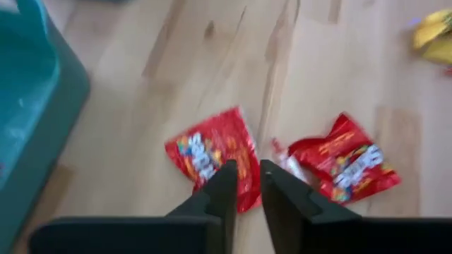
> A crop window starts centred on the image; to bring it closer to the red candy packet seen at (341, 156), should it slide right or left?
right
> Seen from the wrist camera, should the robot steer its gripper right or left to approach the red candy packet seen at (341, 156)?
right
